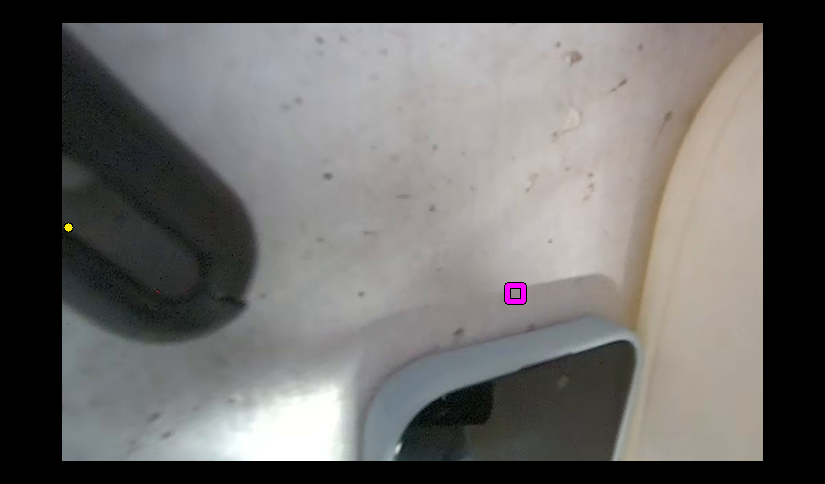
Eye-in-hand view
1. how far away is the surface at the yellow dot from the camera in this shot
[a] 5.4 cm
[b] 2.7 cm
a
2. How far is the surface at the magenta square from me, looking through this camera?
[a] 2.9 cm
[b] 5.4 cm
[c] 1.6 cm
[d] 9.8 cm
d
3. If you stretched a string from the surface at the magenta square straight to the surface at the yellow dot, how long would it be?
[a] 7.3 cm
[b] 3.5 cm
a
